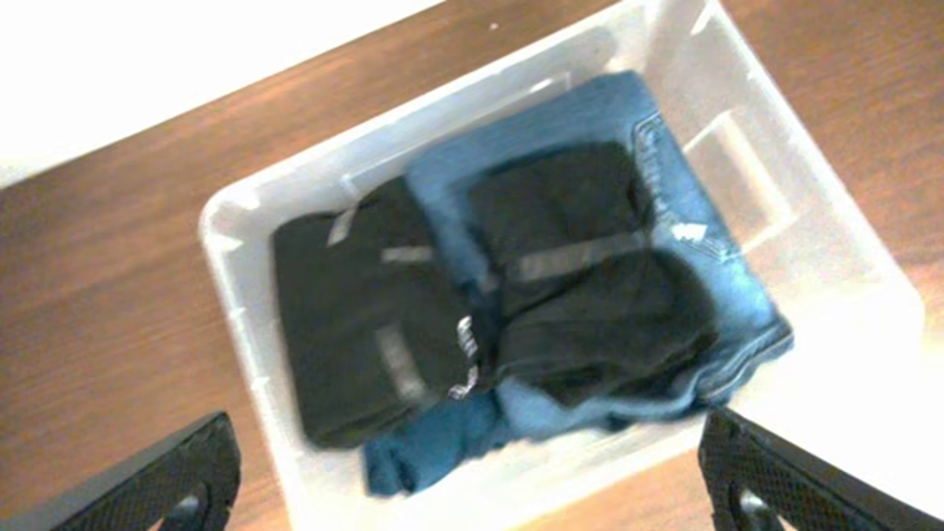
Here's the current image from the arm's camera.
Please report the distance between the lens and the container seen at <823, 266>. 32.7 centimeters
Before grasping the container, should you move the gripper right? Yes
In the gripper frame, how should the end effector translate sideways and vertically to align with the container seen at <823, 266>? 24.1 centimeters to the right, then 7.1 centimeters down
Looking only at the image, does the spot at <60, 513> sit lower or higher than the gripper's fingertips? Lower
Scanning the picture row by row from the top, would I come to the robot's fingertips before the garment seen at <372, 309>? No
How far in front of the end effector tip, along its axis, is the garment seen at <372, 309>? 18.9 centimeters
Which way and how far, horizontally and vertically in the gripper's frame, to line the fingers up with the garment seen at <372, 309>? 6.4 centimeters to the left, then 8.5 centimeters down
